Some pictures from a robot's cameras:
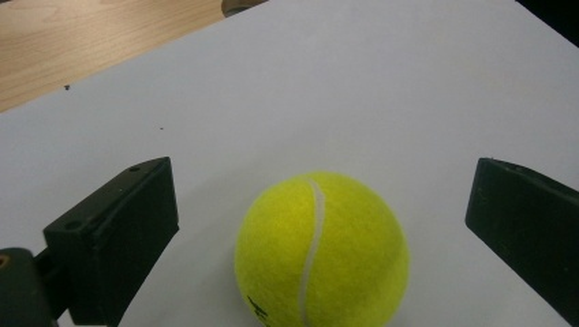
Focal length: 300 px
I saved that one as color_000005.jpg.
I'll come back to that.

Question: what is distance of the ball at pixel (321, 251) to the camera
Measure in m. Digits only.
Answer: 0.092

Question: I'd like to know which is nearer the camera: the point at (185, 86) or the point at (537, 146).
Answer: point at (185, 86)

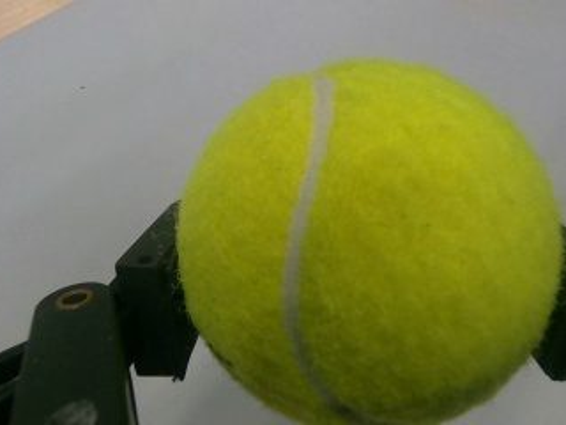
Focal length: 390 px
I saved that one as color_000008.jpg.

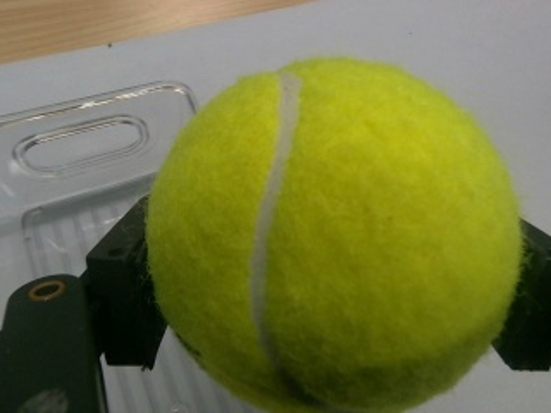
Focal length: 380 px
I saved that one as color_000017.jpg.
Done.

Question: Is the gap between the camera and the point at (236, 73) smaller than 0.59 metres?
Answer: Yes.

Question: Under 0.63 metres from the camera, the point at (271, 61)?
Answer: Yes.

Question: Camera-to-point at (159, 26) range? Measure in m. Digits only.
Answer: 0.280

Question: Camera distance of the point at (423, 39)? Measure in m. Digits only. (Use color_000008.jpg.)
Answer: 0.249

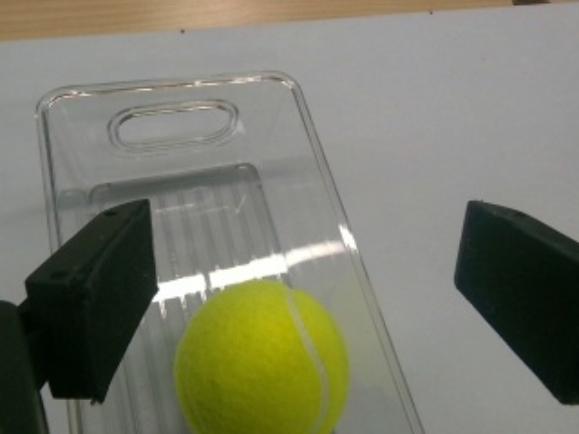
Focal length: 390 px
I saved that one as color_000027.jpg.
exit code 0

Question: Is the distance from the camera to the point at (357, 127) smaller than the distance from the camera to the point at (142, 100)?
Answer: No.

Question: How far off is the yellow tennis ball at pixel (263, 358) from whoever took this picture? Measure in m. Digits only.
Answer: 0.133

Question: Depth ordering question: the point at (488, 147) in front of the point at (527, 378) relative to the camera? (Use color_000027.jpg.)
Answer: No.

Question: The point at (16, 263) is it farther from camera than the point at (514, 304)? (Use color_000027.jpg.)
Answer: Yes.

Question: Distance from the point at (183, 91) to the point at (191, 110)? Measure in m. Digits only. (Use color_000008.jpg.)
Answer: 0.014

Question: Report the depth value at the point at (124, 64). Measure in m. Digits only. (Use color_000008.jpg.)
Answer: 0.219

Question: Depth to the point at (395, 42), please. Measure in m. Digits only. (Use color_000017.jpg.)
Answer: 0.303

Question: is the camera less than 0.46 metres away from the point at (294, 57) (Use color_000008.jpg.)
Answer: Yes.

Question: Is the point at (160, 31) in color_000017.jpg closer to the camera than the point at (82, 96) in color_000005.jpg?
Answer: No.

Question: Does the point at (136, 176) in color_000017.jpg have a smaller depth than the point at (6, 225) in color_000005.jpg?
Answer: No.

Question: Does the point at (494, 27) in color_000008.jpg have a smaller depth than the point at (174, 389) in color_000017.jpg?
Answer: No.

